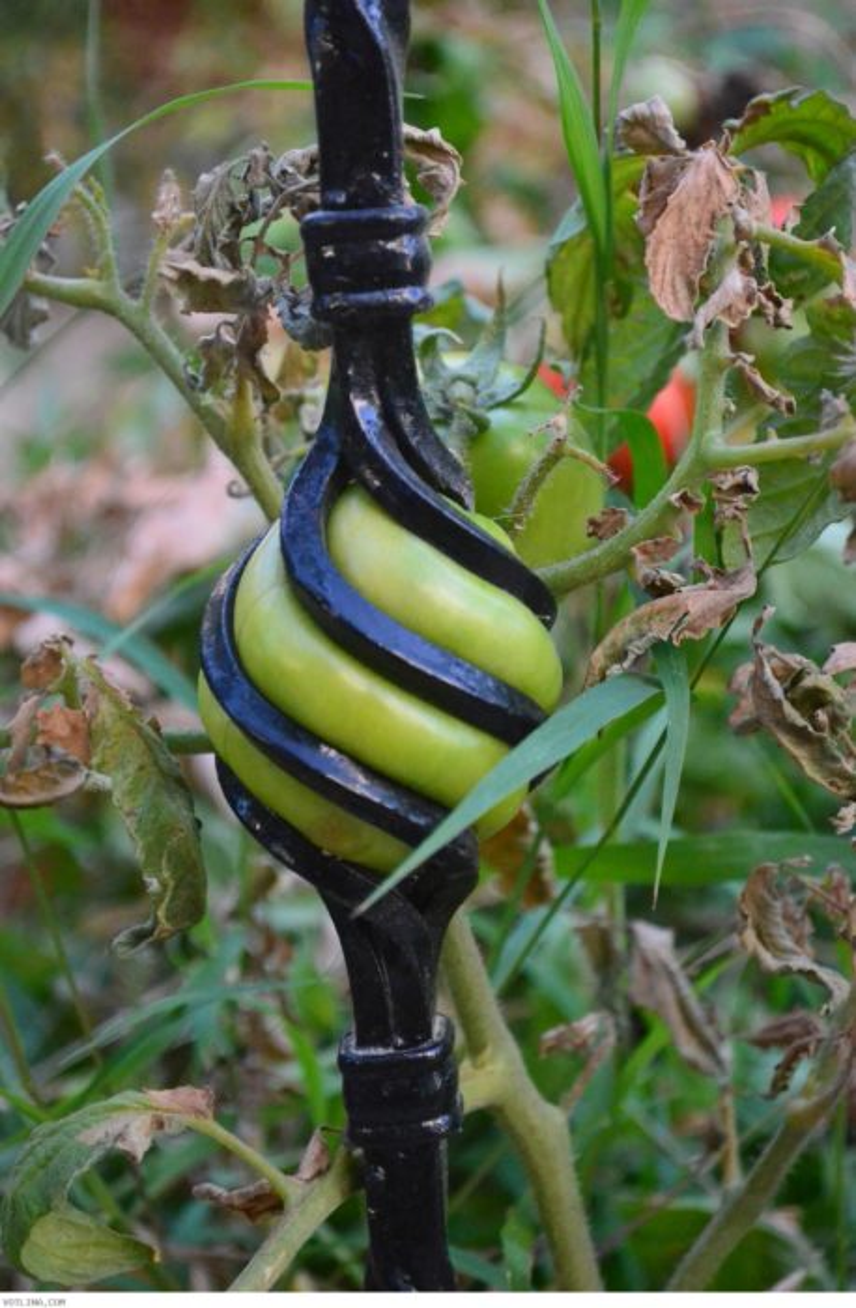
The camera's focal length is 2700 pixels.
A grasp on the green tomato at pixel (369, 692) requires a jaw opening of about 0.067 m.
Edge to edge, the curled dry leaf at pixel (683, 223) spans 0.015 m.
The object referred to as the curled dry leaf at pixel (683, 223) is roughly 0.033 m long.
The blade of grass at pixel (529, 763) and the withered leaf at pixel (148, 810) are 0.105 m apart.
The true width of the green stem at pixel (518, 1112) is 0.011 m.
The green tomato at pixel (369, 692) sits 0.503 m from the camera.
